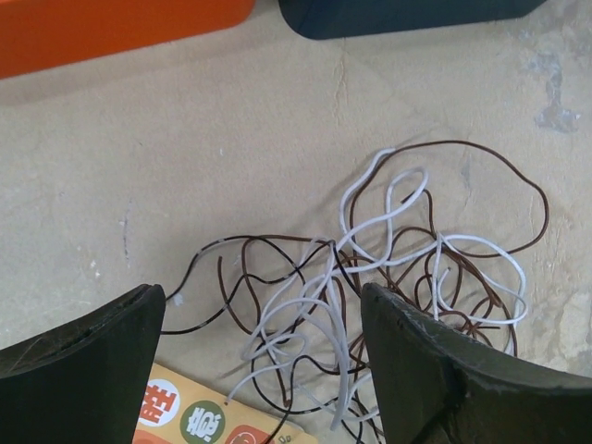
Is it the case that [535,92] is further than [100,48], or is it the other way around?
[535,92]

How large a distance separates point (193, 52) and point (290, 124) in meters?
0.066

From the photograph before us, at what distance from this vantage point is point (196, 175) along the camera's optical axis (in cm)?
21.1

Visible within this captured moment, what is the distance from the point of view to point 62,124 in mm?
196

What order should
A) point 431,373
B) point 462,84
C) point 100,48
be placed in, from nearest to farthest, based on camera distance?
point 431,373, point 100,48, point 462,84

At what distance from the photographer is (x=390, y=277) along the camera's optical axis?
23.4 centimetres

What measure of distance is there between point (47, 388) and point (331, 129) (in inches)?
7.60

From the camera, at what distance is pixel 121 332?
0.105 meters

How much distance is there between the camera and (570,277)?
266mm

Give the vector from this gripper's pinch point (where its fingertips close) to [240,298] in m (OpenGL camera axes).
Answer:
(-0.017, -0.014, -0.064)

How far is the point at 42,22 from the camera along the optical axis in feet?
0.537

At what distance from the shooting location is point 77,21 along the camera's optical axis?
171 mm

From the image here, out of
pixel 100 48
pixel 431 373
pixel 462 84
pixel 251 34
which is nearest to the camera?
pixel 431 373

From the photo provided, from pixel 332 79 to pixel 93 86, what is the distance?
13.1 centimetres

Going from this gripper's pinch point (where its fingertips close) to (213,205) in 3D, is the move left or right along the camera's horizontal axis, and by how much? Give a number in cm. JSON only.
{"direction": "left", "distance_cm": 3.1}

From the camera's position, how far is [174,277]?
0.670 ft

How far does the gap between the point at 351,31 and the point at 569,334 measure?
237 mm

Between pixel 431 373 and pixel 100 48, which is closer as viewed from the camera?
pixel 431 373

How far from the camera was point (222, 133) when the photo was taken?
21.6 centimetres

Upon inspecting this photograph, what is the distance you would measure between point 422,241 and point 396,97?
0.089 meters

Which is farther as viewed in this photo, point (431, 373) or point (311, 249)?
point (311, 249)

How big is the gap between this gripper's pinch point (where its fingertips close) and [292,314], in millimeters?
75

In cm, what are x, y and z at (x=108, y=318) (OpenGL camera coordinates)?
(-4.9, -2.5, -10.1)

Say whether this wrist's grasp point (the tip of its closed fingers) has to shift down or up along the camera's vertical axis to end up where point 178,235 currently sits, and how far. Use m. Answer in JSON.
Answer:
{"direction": "up", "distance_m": 0.019}

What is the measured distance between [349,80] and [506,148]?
0.371 feet

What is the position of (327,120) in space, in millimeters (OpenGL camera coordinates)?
(18, 59, -232)

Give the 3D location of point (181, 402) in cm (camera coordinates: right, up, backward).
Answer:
(-5.7, -9.0, -19.4)
